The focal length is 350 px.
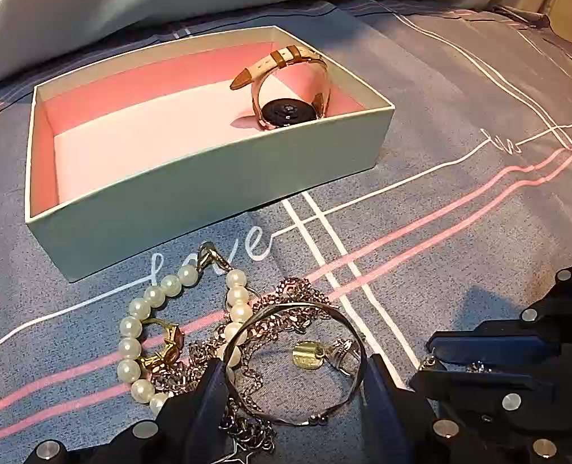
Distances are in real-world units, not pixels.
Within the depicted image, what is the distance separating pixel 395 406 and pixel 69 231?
0.14 metres

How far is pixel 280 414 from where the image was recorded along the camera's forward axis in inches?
4.85

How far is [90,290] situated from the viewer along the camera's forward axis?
149 millimetres

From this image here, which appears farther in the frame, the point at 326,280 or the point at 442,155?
the point at 442,155

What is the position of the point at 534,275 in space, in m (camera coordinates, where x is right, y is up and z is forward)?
(0.147, -0.021, 0.166)

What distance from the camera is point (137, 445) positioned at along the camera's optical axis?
0.213 feet

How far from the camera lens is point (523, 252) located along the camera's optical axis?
0.577ft

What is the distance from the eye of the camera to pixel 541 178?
22.9cm

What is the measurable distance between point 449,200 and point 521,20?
2.569 feet

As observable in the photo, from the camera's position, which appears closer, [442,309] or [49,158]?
[442,309]

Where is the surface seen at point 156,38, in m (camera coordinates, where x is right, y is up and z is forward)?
(-0.144, 0.221, 0.326)

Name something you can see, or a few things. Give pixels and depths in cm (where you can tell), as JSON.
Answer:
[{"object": "thin metal bangle", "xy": [297, 420]}, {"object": "pearl bracelet", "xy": [134, 335]}, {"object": "pale green box", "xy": [207, 160], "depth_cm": 14.9}, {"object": "watch", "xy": [291, 88], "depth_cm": 27.8}, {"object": "gold ring", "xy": [164, 341]}, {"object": "star pendant", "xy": [235, 459], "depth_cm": 10.8}]

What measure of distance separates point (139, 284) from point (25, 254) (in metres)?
0.08

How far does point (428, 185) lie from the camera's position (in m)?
0.21

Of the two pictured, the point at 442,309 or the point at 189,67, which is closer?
the point at 442,309

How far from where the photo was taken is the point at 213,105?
256 millimetres

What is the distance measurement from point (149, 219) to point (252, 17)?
0.33 m

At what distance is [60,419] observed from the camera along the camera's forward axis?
0.11m
